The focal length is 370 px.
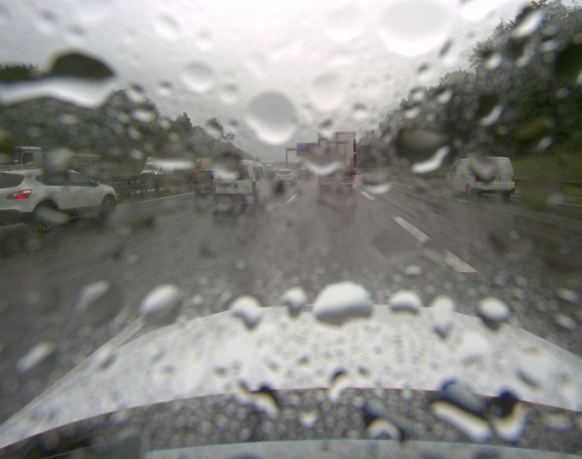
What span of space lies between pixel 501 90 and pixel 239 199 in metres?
46.2

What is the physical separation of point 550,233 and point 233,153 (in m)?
10.7

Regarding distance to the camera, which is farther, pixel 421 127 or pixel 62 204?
pixel 421 127

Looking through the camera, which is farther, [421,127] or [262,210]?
[421,127]

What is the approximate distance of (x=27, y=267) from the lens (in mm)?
9601

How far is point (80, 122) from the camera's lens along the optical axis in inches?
2968

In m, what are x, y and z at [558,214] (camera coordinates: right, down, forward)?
(8.15, -0.43, 10.42)

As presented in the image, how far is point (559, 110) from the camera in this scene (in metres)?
37.5

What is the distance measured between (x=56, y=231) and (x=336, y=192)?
57.4ft

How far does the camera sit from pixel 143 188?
68.8 feet

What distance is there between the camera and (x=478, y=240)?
7113mm

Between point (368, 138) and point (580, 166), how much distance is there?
46.2 feet

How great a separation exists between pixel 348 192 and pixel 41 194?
59.6 feet

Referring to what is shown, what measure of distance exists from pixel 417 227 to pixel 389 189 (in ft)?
51.7

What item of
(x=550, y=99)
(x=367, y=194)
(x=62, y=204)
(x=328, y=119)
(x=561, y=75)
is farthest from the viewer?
(x=550, y=99)

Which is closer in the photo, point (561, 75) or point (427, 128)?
point (561, 75)

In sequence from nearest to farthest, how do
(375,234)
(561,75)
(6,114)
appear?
1. (375,234)
2. (561,75)
3. (6,114)

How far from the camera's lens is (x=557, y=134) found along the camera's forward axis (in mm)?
32796

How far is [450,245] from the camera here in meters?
6.65

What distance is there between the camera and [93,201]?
38.7 feet

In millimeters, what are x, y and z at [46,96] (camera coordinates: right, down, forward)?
(-45783, -25339, 71448)

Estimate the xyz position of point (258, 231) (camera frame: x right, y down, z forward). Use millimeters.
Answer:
(-1158, 2, 14547)

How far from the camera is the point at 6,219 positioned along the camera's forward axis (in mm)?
9121
